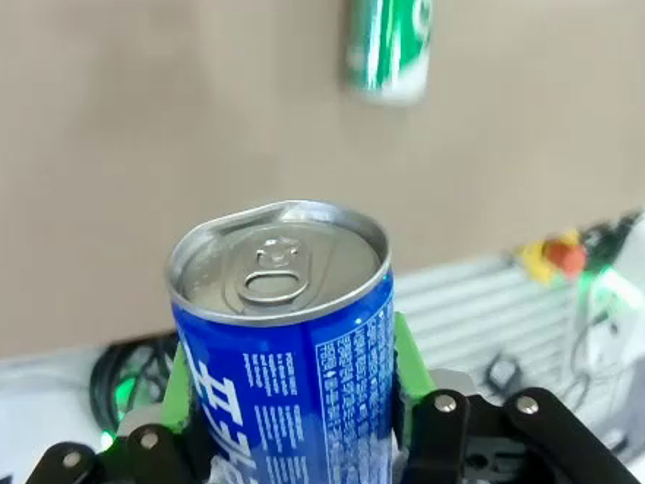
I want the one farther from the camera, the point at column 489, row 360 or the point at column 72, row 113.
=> point at column 489, row 360
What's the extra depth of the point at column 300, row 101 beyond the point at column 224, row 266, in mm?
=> 227
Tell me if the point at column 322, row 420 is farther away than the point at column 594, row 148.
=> nope
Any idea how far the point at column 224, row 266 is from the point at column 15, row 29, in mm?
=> 251
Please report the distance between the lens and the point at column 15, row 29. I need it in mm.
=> 260
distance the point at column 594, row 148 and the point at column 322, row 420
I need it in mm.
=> 455
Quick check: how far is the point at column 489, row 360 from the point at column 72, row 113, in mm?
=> 618
